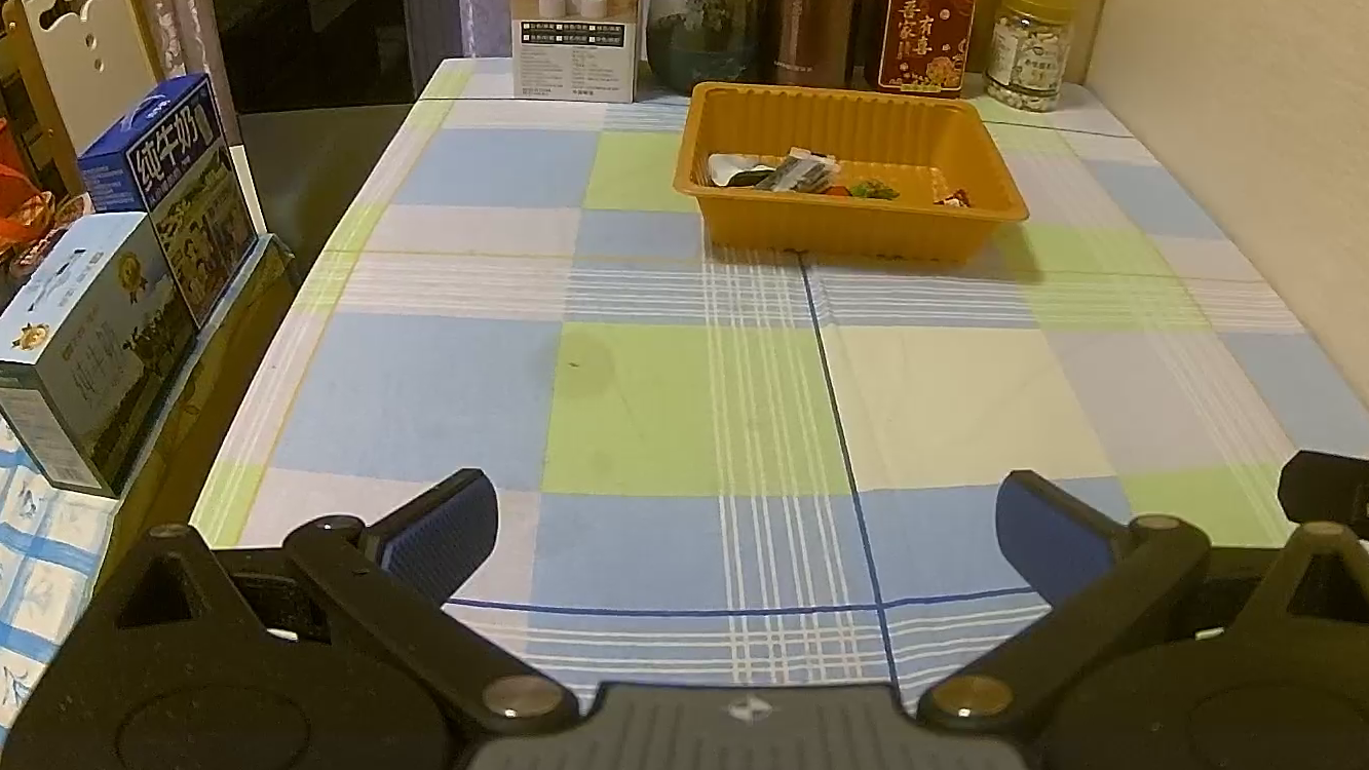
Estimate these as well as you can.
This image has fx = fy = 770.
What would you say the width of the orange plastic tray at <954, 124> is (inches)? It's about 10.8 inches across.
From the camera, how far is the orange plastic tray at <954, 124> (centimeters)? Maybe 71.1 centimeters.
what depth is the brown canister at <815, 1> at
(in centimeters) I'd estimate 78.8 centimeters.
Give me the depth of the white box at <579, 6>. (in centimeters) Its depth is about 73.6 centimeters.
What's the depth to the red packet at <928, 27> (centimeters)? That's 82.1 centimeters.
